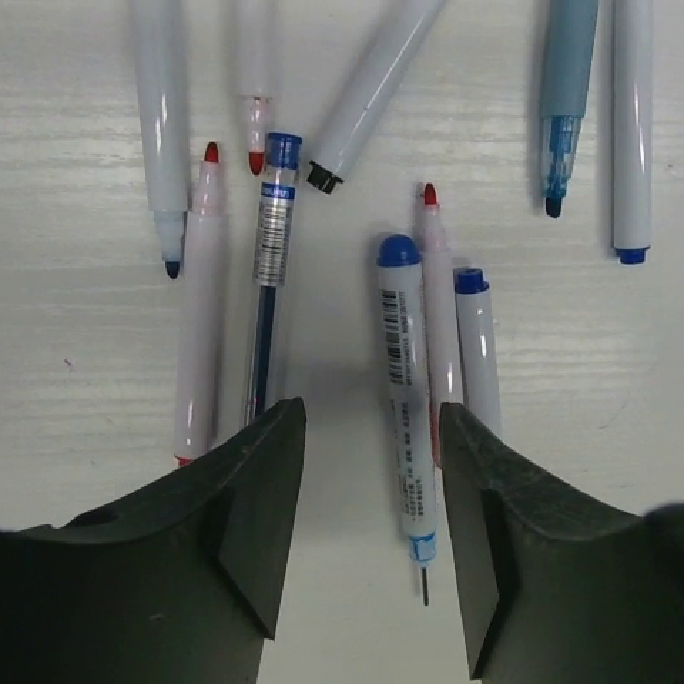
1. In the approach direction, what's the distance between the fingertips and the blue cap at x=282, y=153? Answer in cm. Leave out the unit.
3.9
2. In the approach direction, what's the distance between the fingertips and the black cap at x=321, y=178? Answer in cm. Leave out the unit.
3.9
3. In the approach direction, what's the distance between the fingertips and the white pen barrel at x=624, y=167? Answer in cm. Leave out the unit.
5.2
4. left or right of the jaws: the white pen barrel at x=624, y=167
right
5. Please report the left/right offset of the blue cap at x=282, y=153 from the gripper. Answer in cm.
2.0 to the left
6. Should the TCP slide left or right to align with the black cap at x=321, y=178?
left
